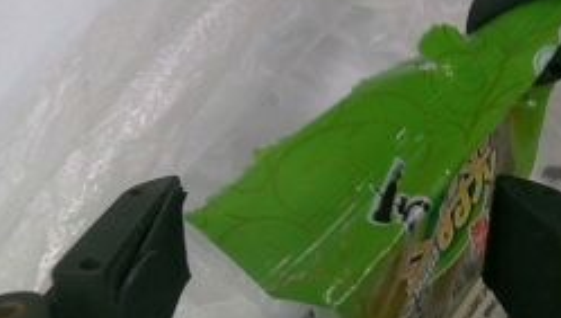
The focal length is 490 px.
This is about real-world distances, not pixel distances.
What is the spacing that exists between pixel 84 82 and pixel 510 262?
0.622 ft

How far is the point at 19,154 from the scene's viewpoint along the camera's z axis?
203 millimetres

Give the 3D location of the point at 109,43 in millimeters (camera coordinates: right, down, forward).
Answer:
(-77, -51, 223)

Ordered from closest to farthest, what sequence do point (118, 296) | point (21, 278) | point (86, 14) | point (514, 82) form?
point (118, 296), point (514, 82), point (21, 278), point (86, 14)

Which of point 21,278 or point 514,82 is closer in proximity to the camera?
point 514,82

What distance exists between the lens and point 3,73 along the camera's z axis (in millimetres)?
212

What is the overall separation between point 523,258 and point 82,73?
0.195 metres

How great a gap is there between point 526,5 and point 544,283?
0.076 metres

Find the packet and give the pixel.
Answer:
[352, 213]

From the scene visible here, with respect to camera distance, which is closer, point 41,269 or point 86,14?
point 41,269

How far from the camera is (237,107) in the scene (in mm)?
222

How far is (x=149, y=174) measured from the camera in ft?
0.681

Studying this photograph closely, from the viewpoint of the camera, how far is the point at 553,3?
0.118 metres

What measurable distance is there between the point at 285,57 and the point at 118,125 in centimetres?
8.2

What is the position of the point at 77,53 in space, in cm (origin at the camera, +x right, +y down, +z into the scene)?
(-9.0, -4.7, 21.9)

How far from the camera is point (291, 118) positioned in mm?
221

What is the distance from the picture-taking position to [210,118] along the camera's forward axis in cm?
21.9

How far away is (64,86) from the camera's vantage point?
0.702 feet
